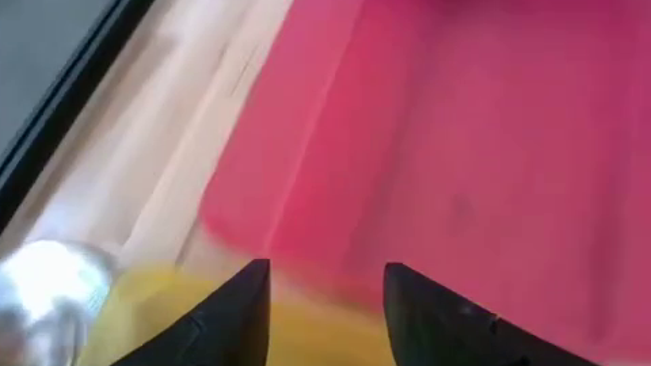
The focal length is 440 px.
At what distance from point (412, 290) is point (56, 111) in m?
0.31

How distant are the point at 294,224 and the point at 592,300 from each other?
0.15 m

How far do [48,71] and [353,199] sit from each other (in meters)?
1.84

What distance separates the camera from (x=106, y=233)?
26.6 centimetres

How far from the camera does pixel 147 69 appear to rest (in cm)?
32.8

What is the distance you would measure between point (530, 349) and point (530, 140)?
0.680ft

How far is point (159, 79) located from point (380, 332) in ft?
0.78

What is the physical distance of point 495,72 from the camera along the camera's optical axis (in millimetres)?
275

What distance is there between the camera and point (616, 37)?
0.895 ft

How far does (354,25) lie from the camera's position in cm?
31.2

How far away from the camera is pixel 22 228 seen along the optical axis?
278 millimetres

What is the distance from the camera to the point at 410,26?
0.30 meters

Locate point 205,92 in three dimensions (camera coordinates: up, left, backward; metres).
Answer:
(0.064, 0.085, -0.307)

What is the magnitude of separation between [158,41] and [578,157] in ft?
0.98

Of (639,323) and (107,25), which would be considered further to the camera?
(107,25)

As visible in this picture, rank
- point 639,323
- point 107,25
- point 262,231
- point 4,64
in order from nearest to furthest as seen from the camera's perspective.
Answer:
1. point 639,323
2. point 262,231
3. point 107,25
4. point 4,64

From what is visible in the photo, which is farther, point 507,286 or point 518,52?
point 518,52

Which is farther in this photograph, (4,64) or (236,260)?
(4,64)

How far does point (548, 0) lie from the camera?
29.4 centimetres

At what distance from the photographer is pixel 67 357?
0.619ft

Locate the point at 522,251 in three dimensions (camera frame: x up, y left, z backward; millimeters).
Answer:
(-34, -96, -223)

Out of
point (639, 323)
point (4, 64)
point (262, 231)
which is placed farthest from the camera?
point (4, 64)

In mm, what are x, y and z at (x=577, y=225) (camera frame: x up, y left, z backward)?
(-21, -123, -225)
